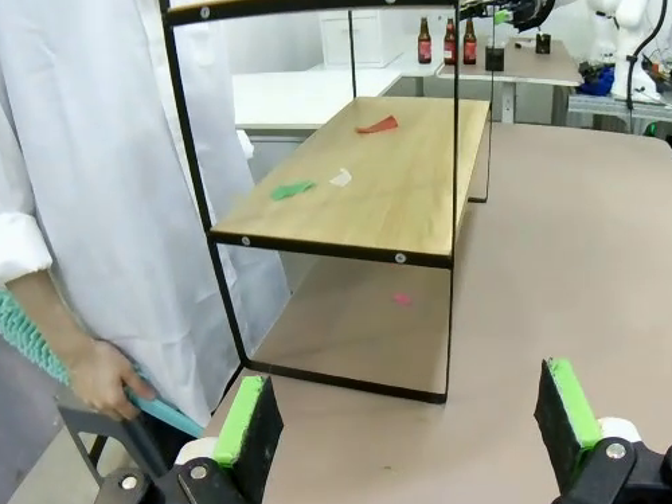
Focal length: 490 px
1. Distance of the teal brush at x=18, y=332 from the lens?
0.588 m
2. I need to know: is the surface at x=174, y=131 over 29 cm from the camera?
yes
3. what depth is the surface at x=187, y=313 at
0.643 m
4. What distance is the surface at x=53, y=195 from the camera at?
0.500 m
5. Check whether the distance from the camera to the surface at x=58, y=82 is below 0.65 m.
yes
